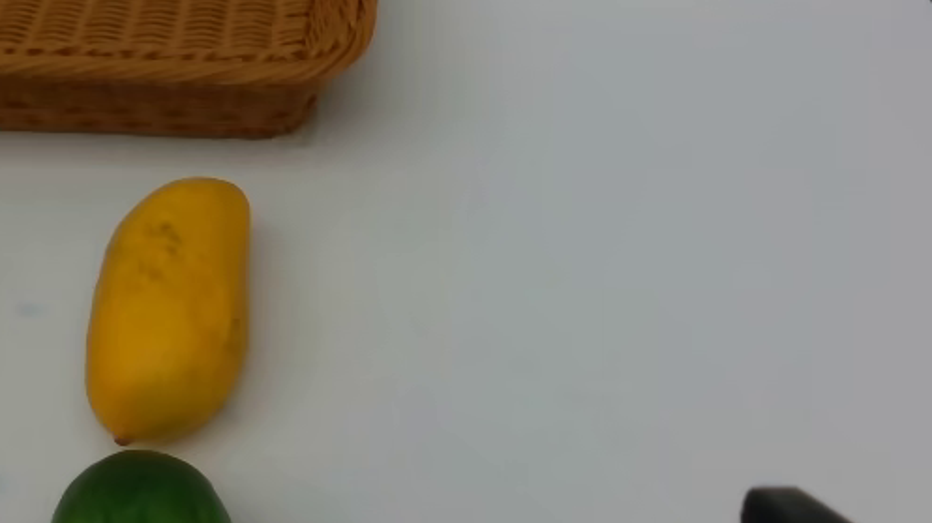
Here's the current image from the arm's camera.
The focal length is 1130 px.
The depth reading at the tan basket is 49cm.
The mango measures 6cm across.
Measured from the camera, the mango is 41cm away.
